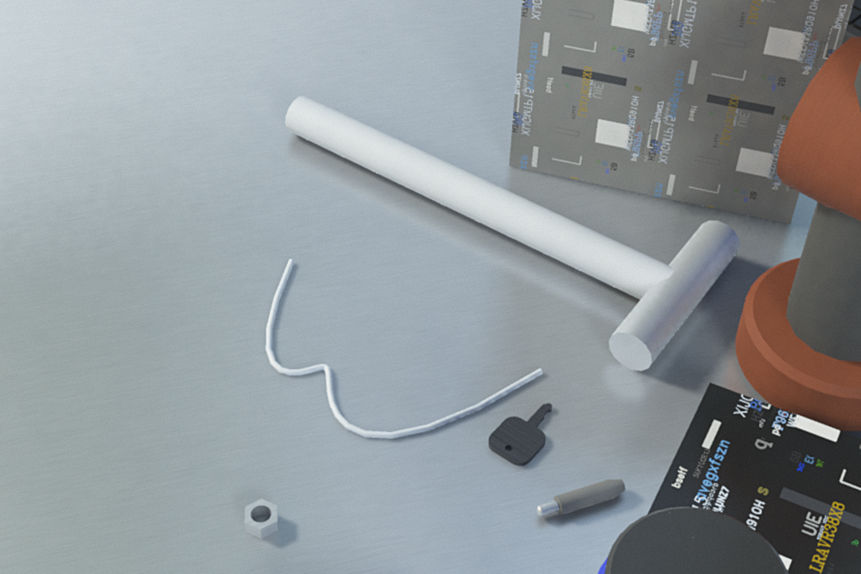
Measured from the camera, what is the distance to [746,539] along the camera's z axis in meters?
0.526

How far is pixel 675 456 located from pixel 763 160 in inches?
8.63

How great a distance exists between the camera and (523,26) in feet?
2.666

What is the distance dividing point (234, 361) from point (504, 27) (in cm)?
35.9

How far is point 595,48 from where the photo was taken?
0.809 meters

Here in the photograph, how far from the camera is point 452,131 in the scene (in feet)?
3.000

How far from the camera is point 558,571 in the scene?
682mm

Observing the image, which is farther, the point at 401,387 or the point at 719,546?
the point at 401,387

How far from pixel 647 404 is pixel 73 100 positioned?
439 millimetres

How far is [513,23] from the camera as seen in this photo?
1000 mm

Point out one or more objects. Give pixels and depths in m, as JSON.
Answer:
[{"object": "key", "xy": [519, 438], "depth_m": 0.735}]

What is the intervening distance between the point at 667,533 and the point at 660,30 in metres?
0.355

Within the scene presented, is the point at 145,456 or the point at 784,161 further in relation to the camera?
the point at 145,456

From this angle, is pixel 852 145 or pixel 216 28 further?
pixel 216 28

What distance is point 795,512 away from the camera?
2.230 feet

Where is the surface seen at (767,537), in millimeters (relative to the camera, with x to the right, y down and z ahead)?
(162, 121, 669)

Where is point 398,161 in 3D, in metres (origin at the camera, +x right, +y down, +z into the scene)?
(-0.020, -0.077, 0.858)

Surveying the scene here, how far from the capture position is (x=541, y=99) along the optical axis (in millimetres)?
846
